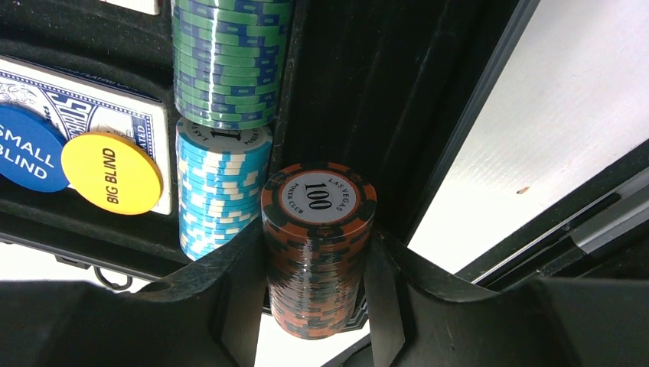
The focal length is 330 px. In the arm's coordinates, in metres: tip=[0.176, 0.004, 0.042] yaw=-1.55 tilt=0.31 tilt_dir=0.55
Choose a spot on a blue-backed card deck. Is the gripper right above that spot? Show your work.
Blue-backed card deck: at (85, 99)
Where the gripper would land: (315, 223)
Error right in the picture ≈ -0.105 m
Error up in the picture ≈ 0.047 m
Picture right, in the arm's axes = (cos(yaw), sin(yaw)) = (cos(-1.55), sin(-1.55)) = (0.021, -1.000)
Picture up, in the arm's axes = (-sin(yaw), cos(yaw)) = (1.000, 0.021)
Move = error right × picture right + error up × picture up = -0.105 × (0.021, -1.000) + 0.047 × (1.000, 0.021) = (0.045, 0.106) m
New position = tip + move = (0.176, 0.004) + (0.045, 0.106) = (0.221, 0.110) m
Distance to move = √(0.045² + 0.106²) = 0.115 m
Lined up (within 0.02 m)? 0.115 ≥ 0.02, so no
